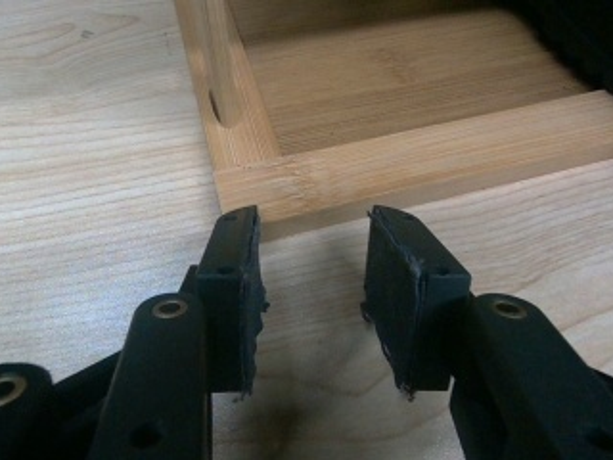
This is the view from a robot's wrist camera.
Measured from the camera, the spot at pixel [127, 66] is 15.1 cm away.
From the viewpoint of this photo, the spot at pixel [357, 46] is 15.6 cm away.
The real-world distance between the spot at pixel [320, 229] and the spot at pixel [357, 46] is approximately 7.8 cm.
The camera sees the spot at pixel [60, 142] at a depth of 13.1 cm.
The spot at pixel [435, 255] has a depth from the camera of 7.5 cm.
